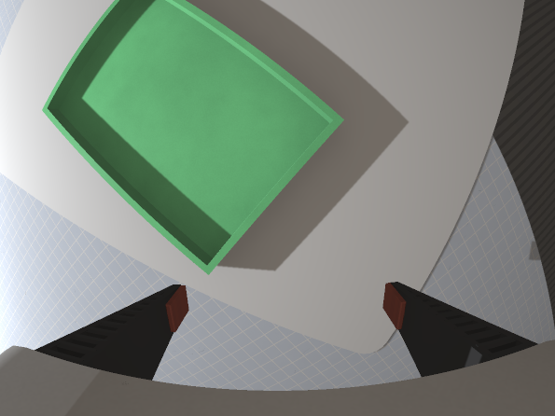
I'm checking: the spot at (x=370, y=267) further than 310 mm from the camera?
No.

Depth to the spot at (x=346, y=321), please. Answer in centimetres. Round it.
Maybe 20 cm.

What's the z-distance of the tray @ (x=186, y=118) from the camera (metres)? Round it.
Maybe 0.18 m.

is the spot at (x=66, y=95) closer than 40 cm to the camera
Yes.

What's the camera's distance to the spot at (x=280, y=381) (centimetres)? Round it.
Around 22 cm.

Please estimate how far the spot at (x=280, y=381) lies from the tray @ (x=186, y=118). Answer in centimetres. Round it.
Estimated: 22 cm.

